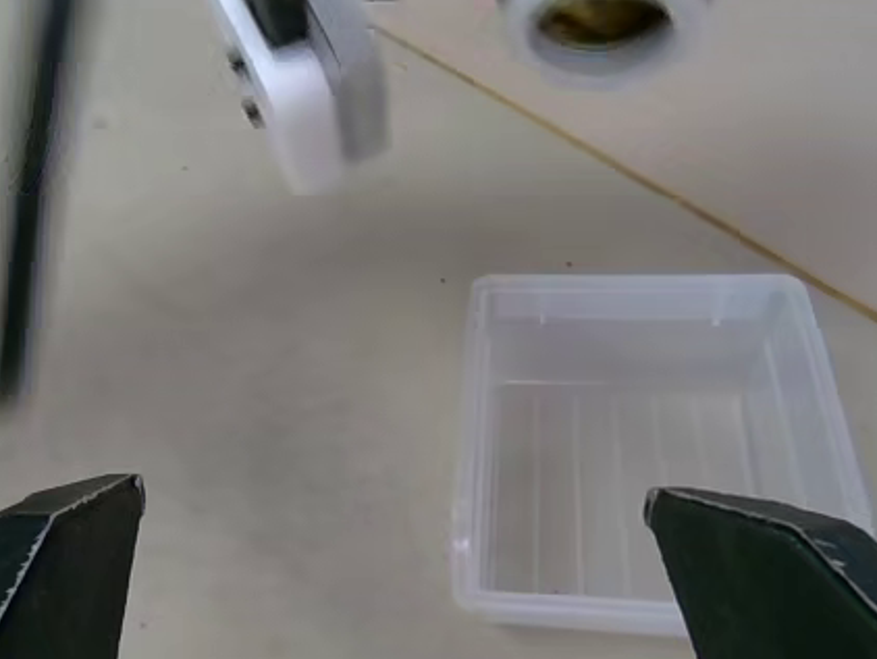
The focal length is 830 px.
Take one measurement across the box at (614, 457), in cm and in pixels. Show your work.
Physical size ≈ 10.9 cm
Opposite edges: (458, 457), (855, 457)
Size in pixels = 855 - 458 = 397 px
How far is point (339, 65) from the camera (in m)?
0.141
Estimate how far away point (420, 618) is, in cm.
23.4
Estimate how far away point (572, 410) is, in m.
0.270
